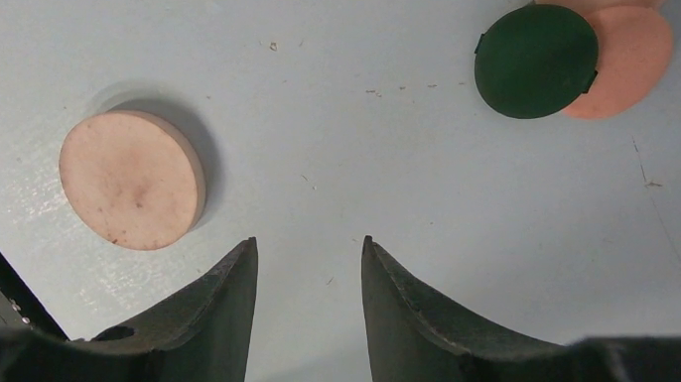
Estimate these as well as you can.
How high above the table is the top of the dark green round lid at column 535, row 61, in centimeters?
2.1
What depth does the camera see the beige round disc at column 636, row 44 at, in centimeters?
18.8
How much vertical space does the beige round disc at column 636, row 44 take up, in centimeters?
1.7
